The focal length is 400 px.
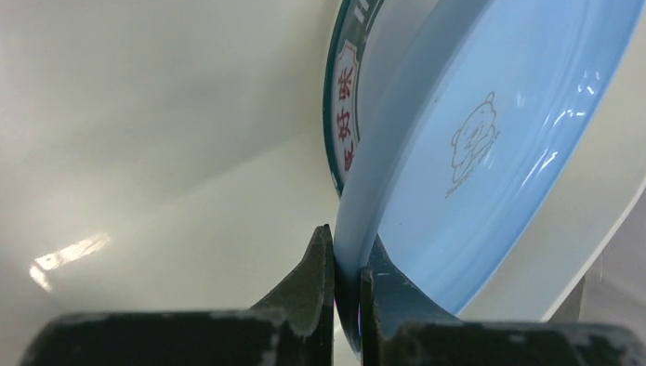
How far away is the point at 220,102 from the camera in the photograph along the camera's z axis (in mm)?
162

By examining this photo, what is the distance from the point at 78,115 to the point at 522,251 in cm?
25.2

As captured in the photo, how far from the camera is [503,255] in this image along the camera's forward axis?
231mm

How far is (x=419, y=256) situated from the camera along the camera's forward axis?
0.646 ft

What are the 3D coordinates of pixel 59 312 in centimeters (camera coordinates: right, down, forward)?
(-9.8, 4.8, 15.6)

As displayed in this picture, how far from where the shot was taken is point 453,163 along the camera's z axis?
0.559 ft

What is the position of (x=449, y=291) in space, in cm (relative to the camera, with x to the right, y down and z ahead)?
(7.0, 6.0, 21.7)

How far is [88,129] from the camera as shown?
0.143 meters

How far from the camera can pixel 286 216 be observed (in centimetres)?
19.8

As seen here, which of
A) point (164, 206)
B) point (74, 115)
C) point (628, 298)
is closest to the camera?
point (74, 115)

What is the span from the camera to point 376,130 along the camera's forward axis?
0.099 m

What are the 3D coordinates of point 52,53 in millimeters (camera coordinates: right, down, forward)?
(-83, -40, 131)

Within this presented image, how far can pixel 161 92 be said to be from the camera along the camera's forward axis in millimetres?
151

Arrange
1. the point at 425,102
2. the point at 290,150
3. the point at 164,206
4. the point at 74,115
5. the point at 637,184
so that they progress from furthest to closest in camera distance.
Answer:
the point at 637,184, the point at 290,150, the point at 164,206, the point at 74,115, the point at 425,102

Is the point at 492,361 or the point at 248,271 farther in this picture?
the point at 248,271

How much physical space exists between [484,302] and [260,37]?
0.199 metres

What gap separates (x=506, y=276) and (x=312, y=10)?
198 millimetres

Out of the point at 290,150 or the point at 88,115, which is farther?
the point at 290,150

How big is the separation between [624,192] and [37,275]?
31.8 cm

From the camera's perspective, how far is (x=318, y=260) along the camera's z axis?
4.28 inches

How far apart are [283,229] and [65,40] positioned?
11.3cm

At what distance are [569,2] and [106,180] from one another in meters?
0.192

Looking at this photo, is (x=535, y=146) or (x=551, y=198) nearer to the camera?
(x=535, y=146)
